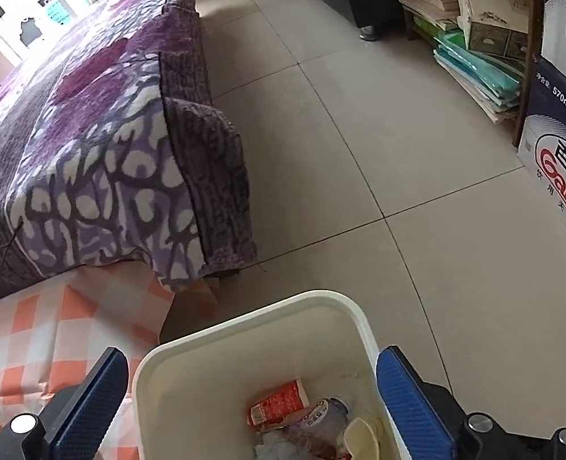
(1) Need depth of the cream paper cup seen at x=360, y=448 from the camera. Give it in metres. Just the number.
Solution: 0.369
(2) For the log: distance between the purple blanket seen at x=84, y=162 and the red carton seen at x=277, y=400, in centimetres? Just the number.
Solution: 40.6
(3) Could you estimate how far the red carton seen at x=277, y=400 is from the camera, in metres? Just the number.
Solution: 0.445
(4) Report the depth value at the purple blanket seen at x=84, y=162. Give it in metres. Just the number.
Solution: 0.374
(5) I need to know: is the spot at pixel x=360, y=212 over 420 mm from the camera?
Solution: Yes.
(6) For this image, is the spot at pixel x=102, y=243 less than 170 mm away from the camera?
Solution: No.
